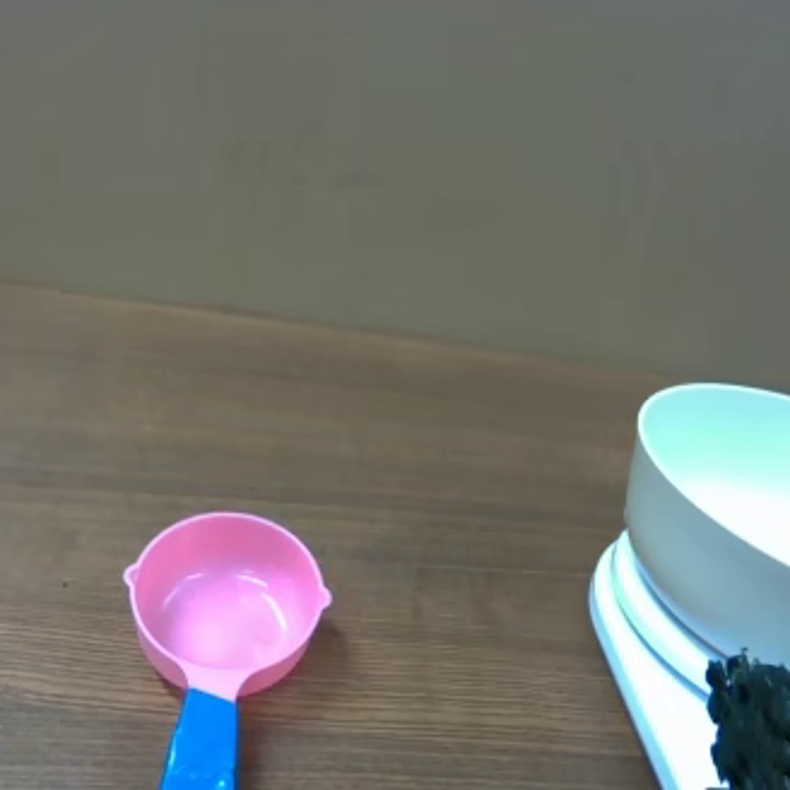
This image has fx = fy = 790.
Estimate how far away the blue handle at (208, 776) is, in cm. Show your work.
True span ≈ 2.2 cm
Edge pixels: (166, 769), (235, 781)
Apparent span = √((235 − 166)² + (781 − 769)²) = 70 px
Depth = focal length × true span ÷ apparent span = 790 × 2.2 ÷ 70 = 24.8 cm
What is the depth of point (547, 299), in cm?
62.8
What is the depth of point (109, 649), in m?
0.311
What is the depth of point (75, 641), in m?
0.310
